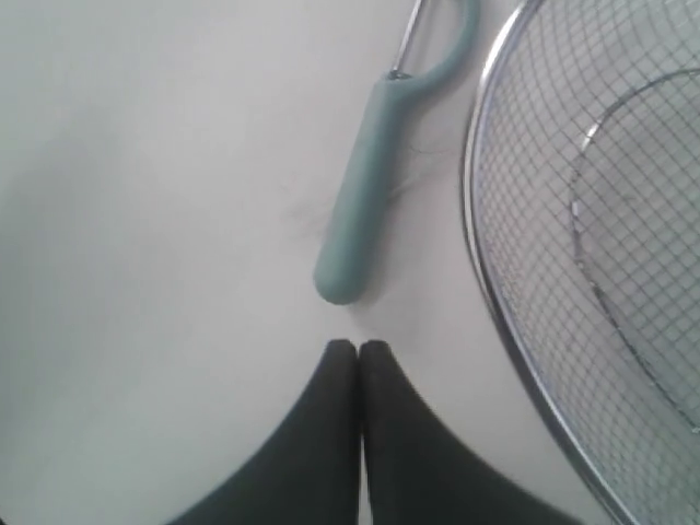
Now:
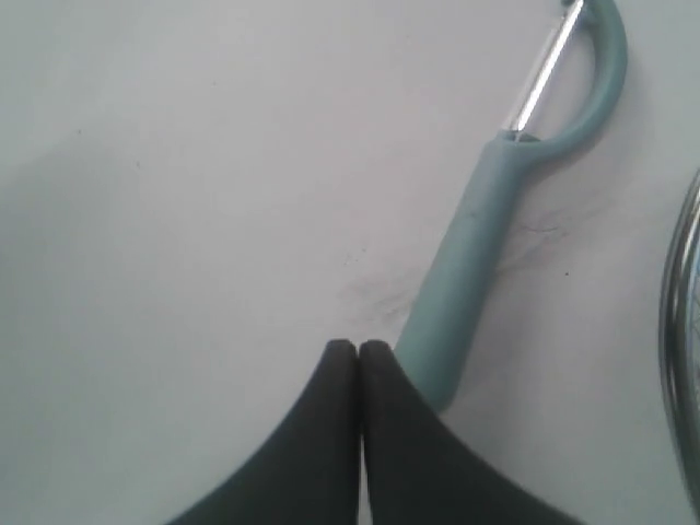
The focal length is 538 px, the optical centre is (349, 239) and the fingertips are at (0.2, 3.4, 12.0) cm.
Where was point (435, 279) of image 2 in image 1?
[340, 196]
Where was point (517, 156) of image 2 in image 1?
[395, 92]
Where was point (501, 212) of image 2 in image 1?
[386, 139]
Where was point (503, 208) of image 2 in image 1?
[387, 135]
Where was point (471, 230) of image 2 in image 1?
[365, 156]
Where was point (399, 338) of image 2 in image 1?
[320, 251]
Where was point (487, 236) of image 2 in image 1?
[376, 159]
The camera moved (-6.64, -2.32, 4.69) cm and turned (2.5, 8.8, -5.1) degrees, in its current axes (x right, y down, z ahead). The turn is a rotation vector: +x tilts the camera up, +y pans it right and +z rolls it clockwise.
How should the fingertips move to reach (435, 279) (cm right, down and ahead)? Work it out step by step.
Match in image 1: (340, 196)
Lens distortion: small
With the camera's turn undone = (340, 196) rotated by (-2.5, -8.8, 5.1) degrees = (260, 215)
Disparity in x = 260 − 435 = -175 px
Pixels from centre = 260 − 349 = -89 px
Depth = (focal length × move right − pixels from centre × move ahead) ÷ disparity = (538 × (-6.64) − (-89) × 4.69) ÷ (-175) = (-3572.32 − (-417.41)) ÷ (-175) = -3154.91 ÷ (-175) = 18.0 cm
Right of the camera = (x − centre x) × depth ÷ focal length = (435 − 349) × 18.0 ÷ 538 = 2.9 cm
Down from the camera = (y − centre y) × depth ÷ focal length = (279 − 239) × 18.0 ÷ 538 = 1.3 cm
From the fingertips = (right, down, depth) − fingertips = (2.9, 1.3, 18.0) − (0.2, 3.4, 12.0) = (2.7, -2.1, 6.0) cm
Between the fingers? no
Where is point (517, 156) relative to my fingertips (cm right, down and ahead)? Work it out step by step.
Match in image 1: (395, 92)
Lens distortion: small
With the camera's turn undone = (395, 92) rotated by (-2.5, -8.8, 5.1) degrees = (324, 118)
Disparity in x = 324 − 517 = -193 px
Pixels from centre = 324 − 349 = -25 px
Depth = (focal length × move right − pixels from centre × move ahead) ÷ disparity = (538 × (-6.64) − (-25) × 4.69) ÷ (-193) = (-3572.32 − (-117.25)) ÷ (-193) = -3455.07 ÷ (-193) = 17.9 cm
Right of the camera = (x − centre x) × depth ÷ focal length = (517 − 349) × 17.9 ÷ 538 = 5.6 cm
Down from the camera = (y − centre y) × depth ÷ focal length = (156 − 239) × 17.9 ÷ 538 = -2.8 cm
From the fingertips = (right, down, depth) − fingertips = (5.6, -2.8, 17.9) − (0.2, 3.4, 12.0) = (5.4, -6.2, 5.9) cm
Between the fingers? no
